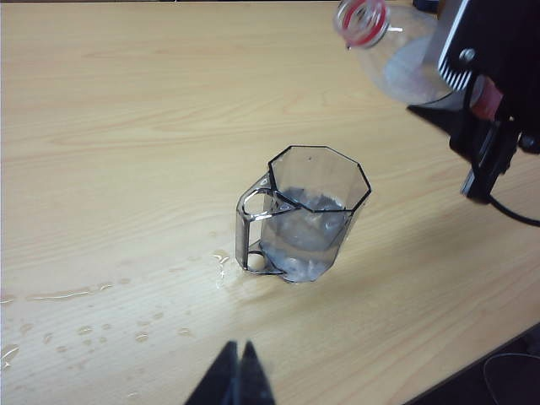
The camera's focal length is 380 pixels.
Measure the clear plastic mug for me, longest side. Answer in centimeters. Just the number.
13.0
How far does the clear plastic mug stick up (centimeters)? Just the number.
10.4
